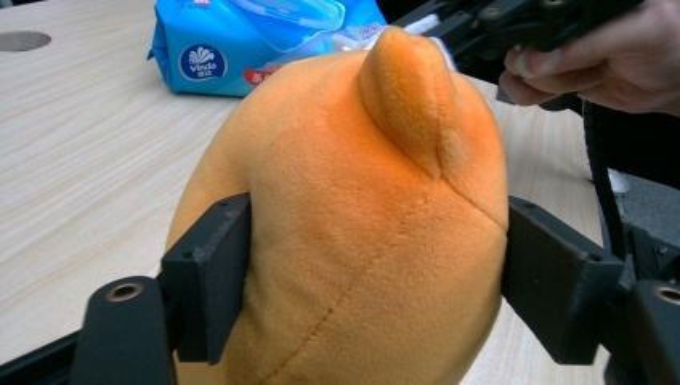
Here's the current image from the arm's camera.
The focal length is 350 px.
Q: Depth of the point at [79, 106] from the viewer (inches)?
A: 10.3 in
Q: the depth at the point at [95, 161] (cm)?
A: 22.4 cm
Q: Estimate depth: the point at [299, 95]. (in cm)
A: 8.7 cm
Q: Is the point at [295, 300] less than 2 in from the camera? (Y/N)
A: N
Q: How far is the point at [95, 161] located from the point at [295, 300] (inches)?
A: 8.5 in
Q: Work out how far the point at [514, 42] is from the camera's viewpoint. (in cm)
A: 14.5 cm
